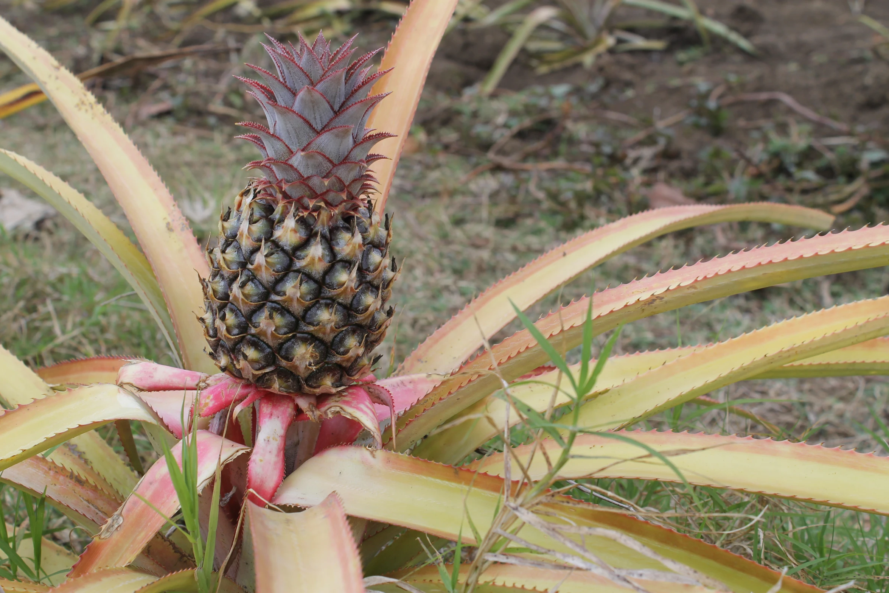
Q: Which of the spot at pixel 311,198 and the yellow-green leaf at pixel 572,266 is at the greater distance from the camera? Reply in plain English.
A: Of the two, the spot at pixel 311,198 and the yellow-green leaf at pixel 572,266, the farther is the yellow-green leaf at pixel 572,266.
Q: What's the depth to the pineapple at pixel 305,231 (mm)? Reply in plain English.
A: The camera is separated from the pineapple at pixel 305,231 by 552 mm.
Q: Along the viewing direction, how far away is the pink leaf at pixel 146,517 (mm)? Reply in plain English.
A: The scene depth at the pink leaf at pixel 146,517 is 520 mm.
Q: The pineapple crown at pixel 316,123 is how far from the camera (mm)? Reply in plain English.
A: The range from the camera to the pineapple crown at pixel 316,123 is 559 mm.
